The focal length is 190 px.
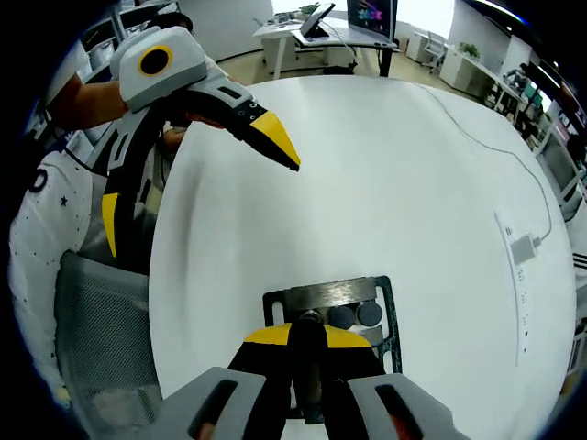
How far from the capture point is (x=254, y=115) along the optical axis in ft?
0.391

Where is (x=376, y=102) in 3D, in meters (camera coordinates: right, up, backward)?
(0.157, 0.277, -0.325)

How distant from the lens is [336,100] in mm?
329

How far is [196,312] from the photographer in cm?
19.6

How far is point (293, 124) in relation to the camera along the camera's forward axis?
30.2cm

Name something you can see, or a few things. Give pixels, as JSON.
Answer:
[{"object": "rubber stopper", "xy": [309, 319]}]

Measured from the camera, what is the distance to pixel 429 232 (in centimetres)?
21.4

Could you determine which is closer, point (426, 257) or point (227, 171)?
point (426, 257)

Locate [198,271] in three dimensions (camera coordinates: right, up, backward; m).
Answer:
(-0.129, -0.050, -0.215)

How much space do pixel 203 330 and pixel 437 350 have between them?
0.280 meters

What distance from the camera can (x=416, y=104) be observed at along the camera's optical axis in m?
0.327

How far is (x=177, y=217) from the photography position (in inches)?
9.74

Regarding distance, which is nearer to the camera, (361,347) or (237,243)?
(361,347)

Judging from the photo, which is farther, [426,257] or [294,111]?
[294,111]

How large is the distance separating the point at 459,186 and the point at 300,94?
0.361 meters

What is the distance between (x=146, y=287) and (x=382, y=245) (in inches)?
13.11

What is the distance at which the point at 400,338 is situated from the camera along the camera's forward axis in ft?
0.562

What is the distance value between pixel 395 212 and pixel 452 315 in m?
0.156
